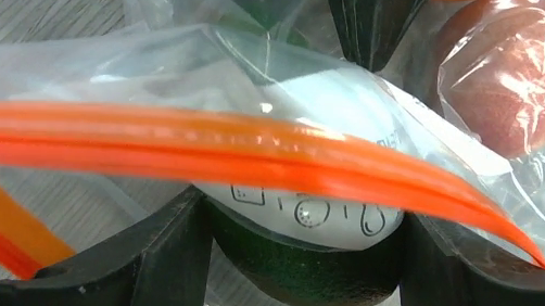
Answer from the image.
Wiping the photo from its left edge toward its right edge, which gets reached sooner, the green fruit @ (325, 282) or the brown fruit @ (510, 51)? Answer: the green fruit
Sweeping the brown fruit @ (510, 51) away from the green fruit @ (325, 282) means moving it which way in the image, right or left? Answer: right
